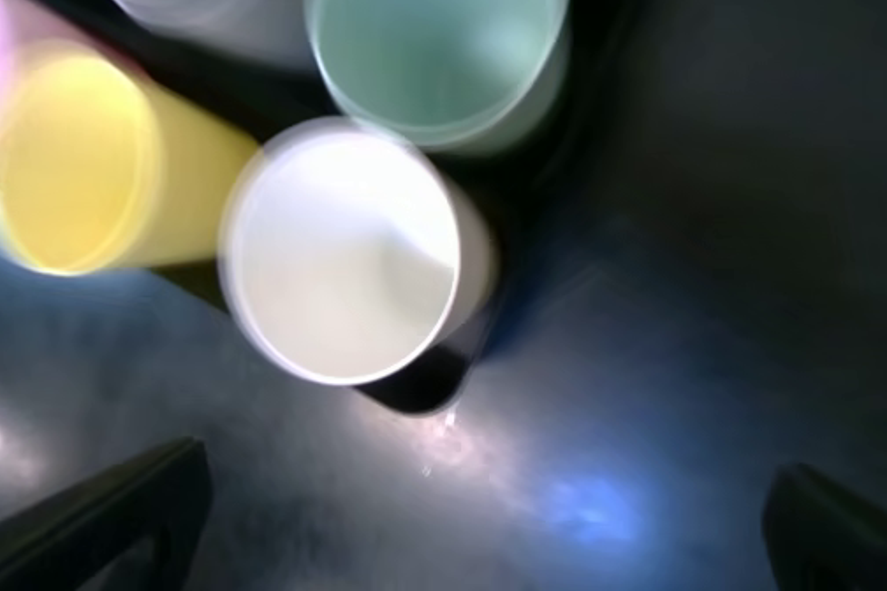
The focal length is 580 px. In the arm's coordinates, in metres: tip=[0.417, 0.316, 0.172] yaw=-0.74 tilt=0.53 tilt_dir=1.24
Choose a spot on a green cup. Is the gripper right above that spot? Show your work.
Green cup: at (439, 37)
Spot straight below the gripper: (568, 362)
Offset right in the image ≈ -0.051 m
Offset up in the image ≈ 0.125 m
Image right, in the arm's axes = (cos(yaw), sin(yaw)) = (cos(-0.74), sin(-0.74)) = (0.738, -0.674)
Image up, in the arm's axes = (-sin(yaw), cos(yaw)) = (0.674, 0.738)
Move = offset right · image right + offset up · image up = -0.051 · (0.738, -0.674) + 0.125 · (0.674, 0.738) = (0.047, 0.127) m
Goal = tip + move = (0.417, 0.316) + (0.047, 0.127) = (0.464, 0.443) m
Distance to move = √(0.047² + 0.127²) = 0.135 m
Lined up (within 0.02 m)? 0.135 ≥ 0.02, so no
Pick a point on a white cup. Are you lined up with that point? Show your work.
White cup: at (344, 255)
Spot straight below the gripper: (568, 362)
Offset right in the image ≈ -0.077 m
Offset up in the image ≈ 0.040 m
Image right, in the arm's axes = (cos(yaw), sin(yaw)) = (cos(-0.74), sin(-0.74)) = (0.738, -0.674)
Image up, in the arm's axes = (-sin(yaw), cos(yaw)) = (0.674, 0.738)
Move = offset right · image right + offset up · image up = -0.077 · (0.738, -0.674) + 0.040 · (0.674, 0.738) = (-0.030, 0.081) m
Goal = tip + move = (0.417, 0.316) + (-0.030, 0.081) = (0.387, 0.397) m
Distance to move = √((-0.030)² + 0.081²) = 0.086 m
Lined up (within 0.02 m)? 0.086 ≥ 0.02, so no
